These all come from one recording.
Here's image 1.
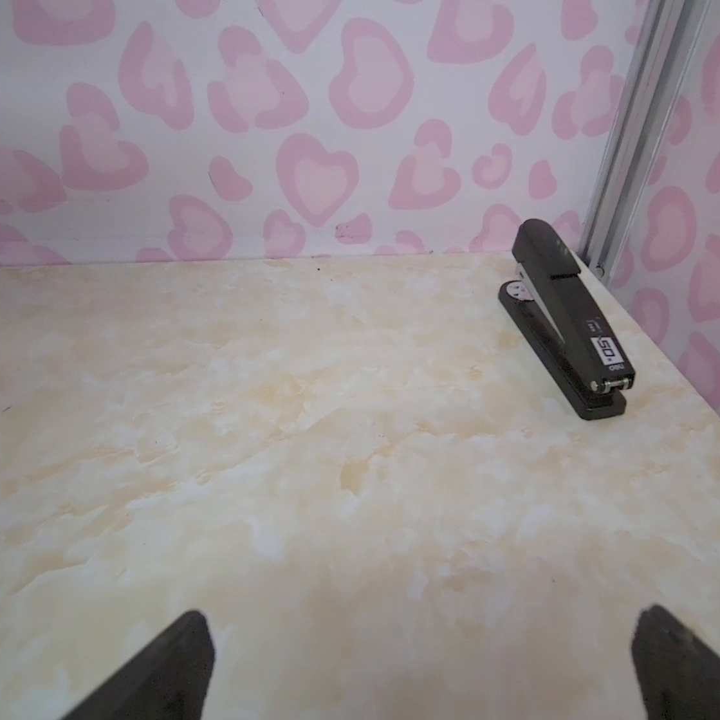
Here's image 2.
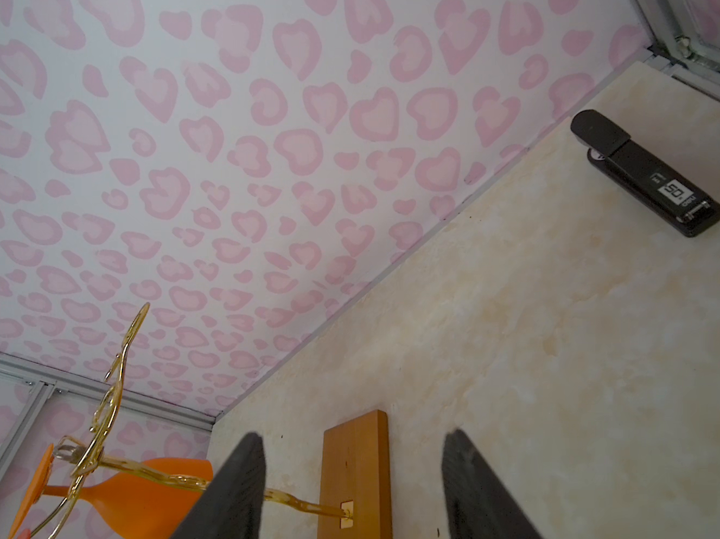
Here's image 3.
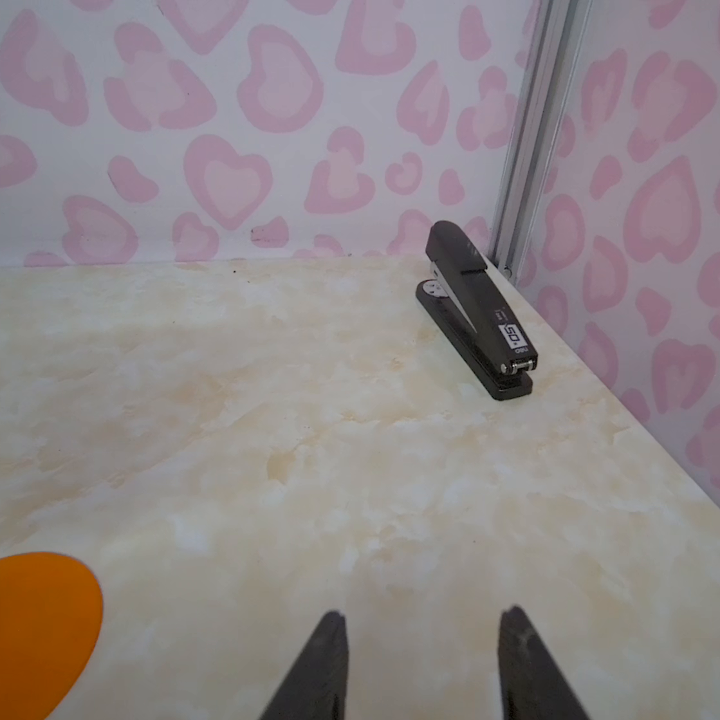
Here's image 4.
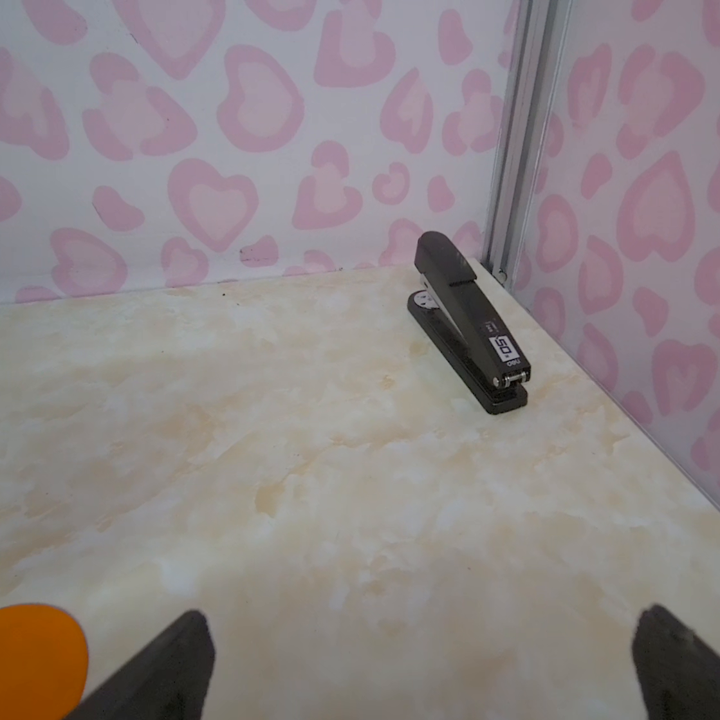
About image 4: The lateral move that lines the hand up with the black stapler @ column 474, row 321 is 4.1 cm right.
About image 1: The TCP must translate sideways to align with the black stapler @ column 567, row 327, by 10.1 cm right.
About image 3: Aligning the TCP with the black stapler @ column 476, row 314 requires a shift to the right.
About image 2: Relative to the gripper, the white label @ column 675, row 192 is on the right.
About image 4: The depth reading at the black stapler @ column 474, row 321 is 29.9 cm.
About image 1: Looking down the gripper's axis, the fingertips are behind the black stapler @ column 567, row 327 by 20.9 cm.
